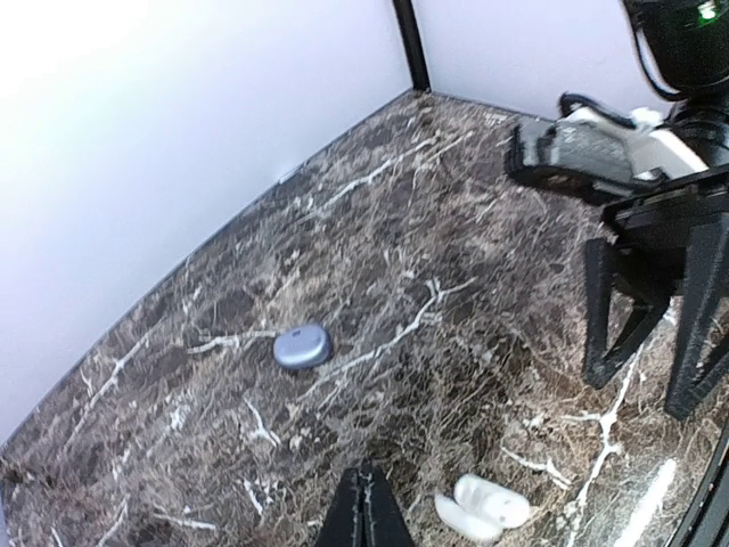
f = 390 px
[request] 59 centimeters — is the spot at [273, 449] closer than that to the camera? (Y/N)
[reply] Y
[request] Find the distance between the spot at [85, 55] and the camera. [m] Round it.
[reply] 0.38 meters
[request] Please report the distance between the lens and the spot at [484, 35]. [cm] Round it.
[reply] 62 centimeters
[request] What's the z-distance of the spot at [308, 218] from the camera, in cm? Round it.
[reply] 57 centimeters
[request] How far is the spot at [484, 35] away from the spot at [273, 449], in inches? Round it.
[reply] 30 inches
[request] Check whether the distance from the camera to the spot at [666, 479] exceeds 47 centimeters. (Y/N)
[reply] N
